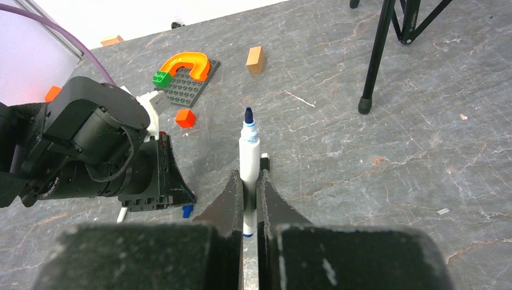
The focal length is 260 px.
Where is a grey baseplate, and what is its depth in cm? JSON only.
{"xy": [190, 84], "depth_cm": 55.7}
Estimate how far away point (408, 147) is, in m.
0.346
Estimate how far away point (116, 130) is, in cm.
21.9
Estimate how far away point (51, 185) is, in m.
0.230
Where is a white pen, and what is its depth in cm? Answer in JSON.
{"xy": [249, 148], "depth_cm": 11.3}
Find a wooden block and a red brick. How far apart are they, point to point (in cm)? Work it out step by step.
Wooden block: at (255, 59), depth ≈ 50.3 cm
Red brick: at (185, 118), depth ≈ 48.4 cm
Gap in the image plane ≈ 17.4 cm
Depth gap = 50.3 − 48.4 = 1.9 cm
Distance = √(gap in the image plane² + depth gap²) = √(17.4² + 1.9²) = 17.5 cm
